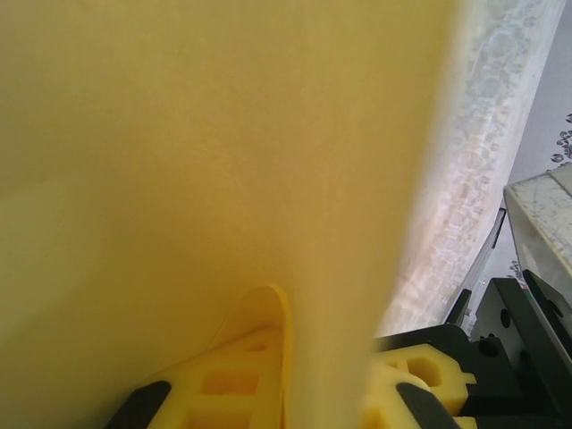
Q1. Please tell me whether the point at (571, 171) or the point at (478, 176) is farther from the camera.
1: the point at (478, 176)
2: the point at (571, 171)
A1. 1: the point at (478, 176)

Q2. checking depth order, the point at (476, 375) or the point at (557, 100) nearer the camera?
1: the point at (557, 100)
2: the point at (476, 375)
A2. 2: the point at (476, 375)

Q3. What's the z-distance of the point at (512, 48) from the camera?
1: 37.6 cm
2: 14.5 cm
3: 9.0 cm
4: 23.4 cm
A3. 4: 23.4 cm

